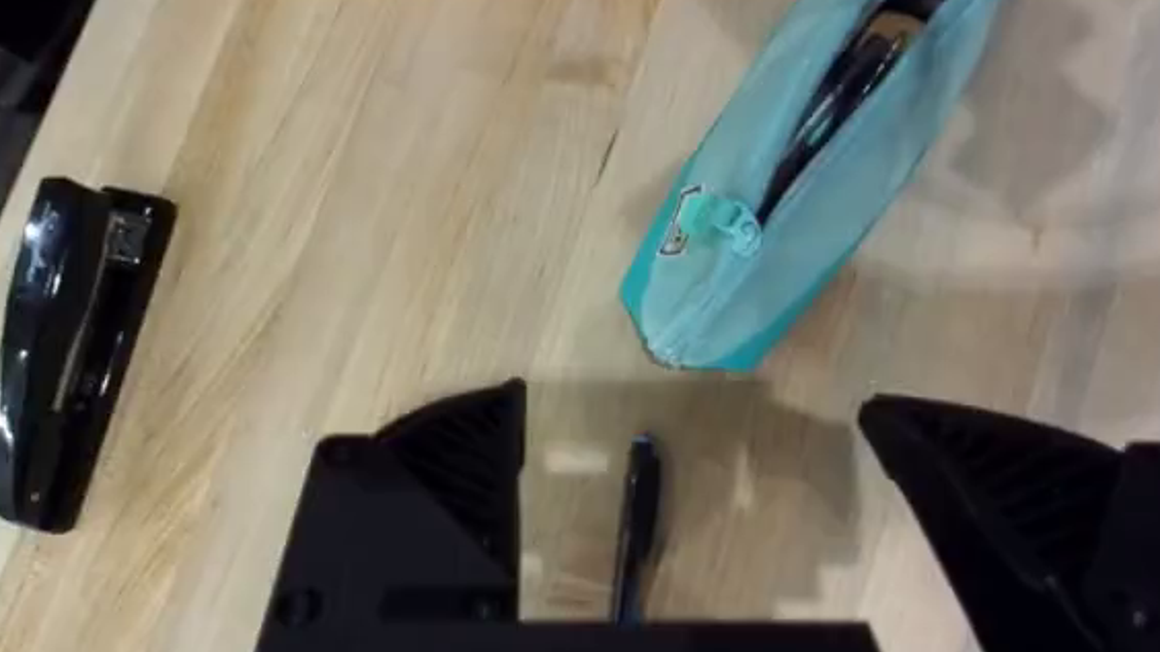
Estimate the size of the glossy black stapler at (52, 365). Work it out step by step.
Real size ≈ 16.9 cm
Opposite edges: (3, 516), (111, 190)
Apparent size = √((111 − 3)² + (516 − 190)²) = 343 px
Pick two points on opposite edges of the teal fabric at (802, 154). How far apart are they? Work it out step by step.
Real size ≈ 8.7 cm
Opposite edges: (728, 104), (883, 209)
Apparent size = √((883 − 728)² + (209 − 104)²) = 187 px
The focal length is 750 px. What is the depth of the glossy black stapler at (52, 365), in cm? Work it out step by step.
Distance from the camera = focal length × real size / apparent size = 750 × 16.9 / 343 = 37.0 cm
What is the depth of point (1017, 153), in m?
0.369
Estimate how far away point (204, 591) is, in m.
0.381
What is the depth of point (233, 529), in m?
0.384
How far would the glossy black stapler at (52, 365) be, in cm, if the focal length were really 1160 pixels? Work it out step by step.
Distance from the camera = focal length × real size / apparent size = 1160 × 16.9 / 343 = 57.2 cm
